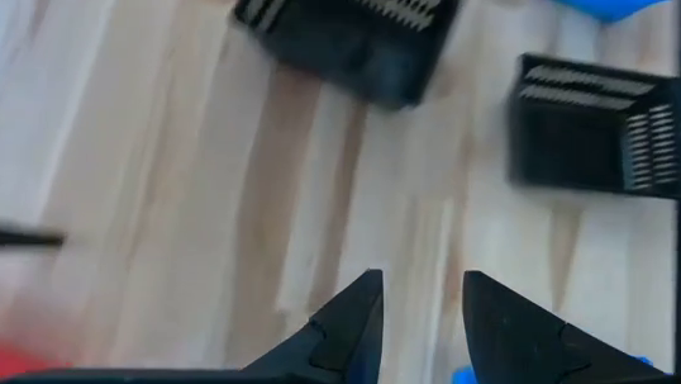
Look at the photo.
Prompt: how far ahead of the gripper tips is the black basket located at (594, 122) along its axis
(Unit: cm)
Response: 31.9 centimeters

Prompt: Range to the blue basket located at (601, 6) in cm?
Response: 41.2 centimeters

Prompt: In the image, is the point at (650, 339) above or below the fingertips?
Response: below

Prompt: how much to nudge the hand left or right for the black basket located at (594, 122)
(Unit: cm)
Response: 18.9 centimeters right

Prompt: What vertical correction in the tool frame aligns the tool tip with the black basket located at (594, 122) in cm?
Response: 0.8 centimeters up

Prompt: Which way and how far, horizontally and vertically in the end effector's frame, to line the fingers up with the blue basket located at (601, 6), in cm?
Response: 20.1 centimeters right, then 11.7 centimeters up

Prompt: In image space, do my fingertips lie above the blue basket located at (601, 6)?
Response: no

